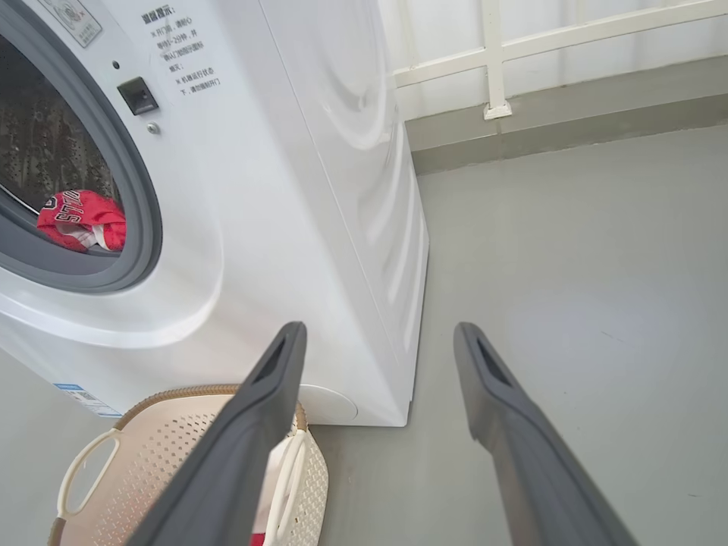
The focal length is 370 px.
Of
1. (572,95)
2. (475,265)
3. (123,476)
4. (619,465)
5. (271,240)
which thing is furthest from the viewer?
(572,95)

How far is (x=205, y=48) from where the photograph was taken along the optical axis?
0.677ft

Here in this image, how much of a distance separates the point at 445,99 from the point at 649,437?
939 mm

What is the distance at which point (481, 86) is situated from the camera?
39.73 inches

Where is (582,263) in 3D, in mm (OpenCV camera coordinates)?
(366, -15, 617)

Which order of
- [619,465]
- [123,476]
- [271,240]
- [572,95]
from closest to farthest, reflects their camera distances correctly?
[271,240], [619,465], [123,476], [572,95]

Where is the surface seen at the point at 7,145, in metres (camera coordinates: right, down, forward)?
(-0.453, -0.163, 0.458)

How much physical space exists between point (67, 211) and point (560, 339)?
0.66 metres

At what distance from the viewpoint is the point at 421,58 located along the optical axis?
97.0 cm

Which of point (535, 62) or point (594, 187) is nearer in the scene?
point (594, 187)

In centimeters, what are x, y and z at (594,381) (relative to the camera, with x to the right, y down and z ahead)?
(29.2, 13.8, 46.5)

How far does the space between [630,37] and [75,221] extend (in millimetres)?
1250

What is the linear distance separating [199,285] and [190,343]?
8.8 centimetres

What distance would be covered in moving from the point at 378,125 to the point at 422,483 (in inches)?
17.16

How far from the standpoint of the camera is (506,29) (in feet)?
2.98

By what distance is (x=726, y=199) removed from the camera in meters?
0.62

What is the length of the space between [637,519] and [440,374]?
0.26m

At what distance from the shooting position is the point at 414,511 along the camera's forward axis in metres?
0.42

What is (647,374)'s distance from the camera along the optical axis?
45.1 cm

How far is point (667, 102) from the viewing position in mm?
803

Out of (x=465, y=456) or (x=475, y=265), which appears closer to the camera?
(x=465, y=456)

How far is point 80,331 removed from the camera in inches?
18.42

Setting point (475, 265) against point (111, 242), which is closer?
point (111, 242)
